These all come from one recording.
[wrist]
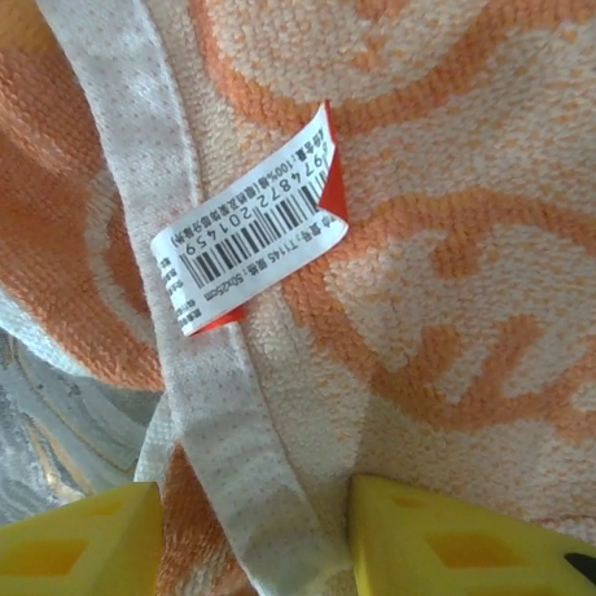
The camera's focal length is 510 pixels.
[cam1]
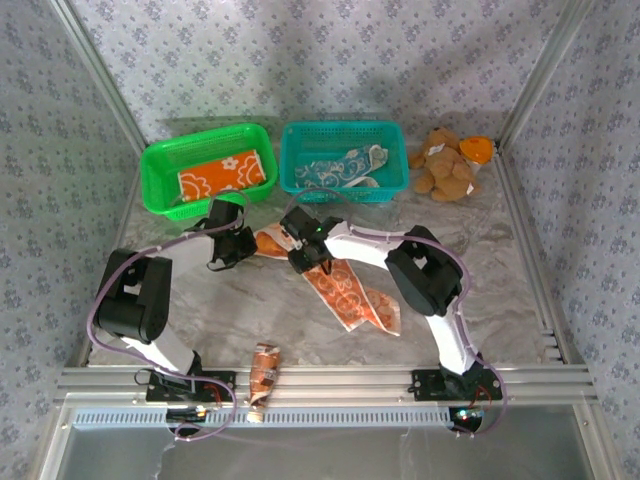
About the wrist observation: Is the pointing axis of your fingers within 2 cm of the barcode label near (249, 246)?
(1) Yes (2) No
(2)
